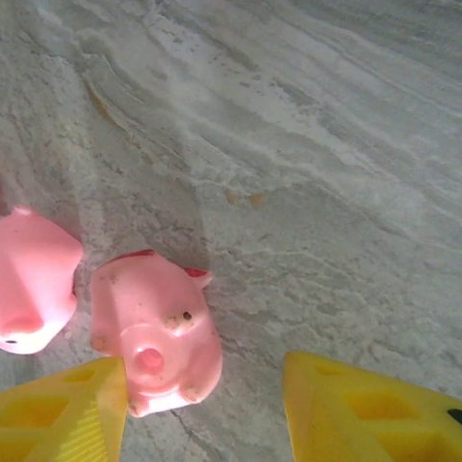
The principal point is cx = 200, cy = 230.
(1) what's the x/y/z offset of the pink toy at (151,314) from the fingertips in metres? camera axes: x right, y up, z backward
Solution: (-0.013, 0.014, -0.001)
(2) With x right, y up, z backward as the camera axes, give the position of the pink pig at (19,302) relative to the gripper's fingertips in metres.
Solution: (-0.055, 0.014, -0.018)
